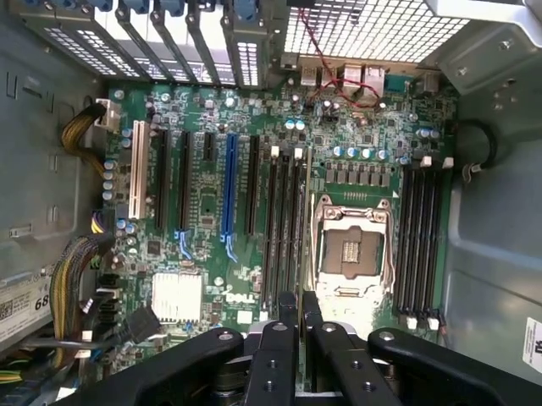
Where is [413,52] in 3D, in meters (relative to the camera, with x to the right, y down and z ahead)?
(0.109, -0.117, 0.251)

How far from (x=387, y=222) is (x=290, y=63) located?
16.5 centimetres

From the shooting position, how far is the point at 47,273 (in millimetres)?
243

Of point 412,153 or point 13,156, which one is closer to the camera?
point 13,156

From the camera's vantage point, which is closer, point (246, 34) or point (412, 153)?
point (246, 34)

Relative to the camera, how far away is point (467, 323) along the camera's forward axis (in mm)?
275

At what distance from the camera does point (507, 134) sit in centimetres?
24.4

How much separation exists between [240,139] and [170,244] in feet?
0.383

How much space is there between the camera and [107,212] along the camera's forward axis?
0.942 feet

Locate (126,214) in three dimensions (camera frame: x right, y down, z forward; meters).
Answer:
(-0.129, 0.007, 0.298)

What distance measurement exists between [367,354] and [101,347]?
0.214 metres

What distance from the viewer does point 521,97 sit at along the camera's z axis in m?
0.228

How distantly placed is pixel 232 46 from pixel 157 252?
0.622 ft

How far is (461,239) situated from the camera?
11.68 inches

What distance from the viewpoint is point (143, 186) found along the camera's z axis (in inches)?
11.64

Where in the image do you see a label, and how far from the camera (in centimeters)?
(25, 303), 22.3 centimeters

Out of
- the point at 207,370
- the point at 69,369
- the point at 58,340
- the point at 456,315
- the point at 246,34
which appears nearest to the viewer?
the point at 207,370

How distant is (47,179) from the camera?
23.6cm
